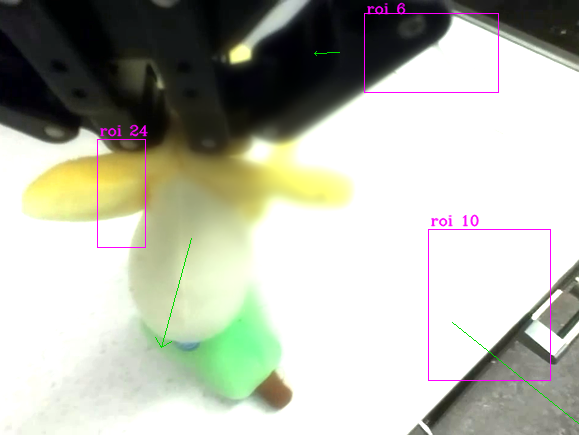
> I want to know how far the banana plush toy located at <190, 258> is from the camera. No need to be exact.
14cm
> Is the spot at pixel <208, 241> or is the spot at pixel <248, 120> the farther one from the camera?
the spot at pixel <208, 241>
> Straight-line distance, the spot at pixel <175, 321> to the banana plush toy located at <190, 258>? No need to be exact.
2cm
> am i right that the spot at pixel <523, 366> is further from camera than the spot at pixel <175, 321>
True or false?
true
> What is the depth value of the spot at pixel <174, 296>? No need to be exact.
14cm
